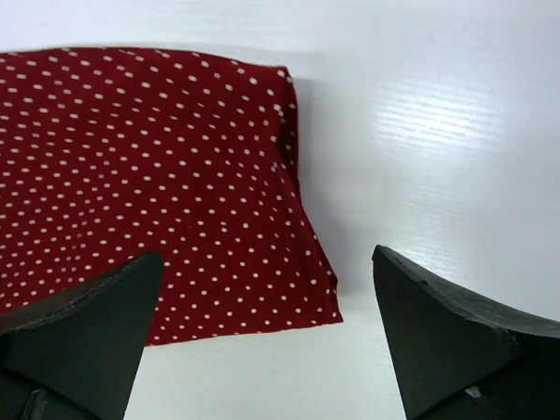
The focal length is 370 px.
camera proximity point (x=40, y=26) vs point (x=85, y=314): point (x=85, y=314)
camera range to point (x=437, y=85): 9 inches
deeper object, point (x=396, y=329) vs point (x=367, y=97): point (x=367, y=97)
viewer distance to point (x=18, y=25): 11 inches
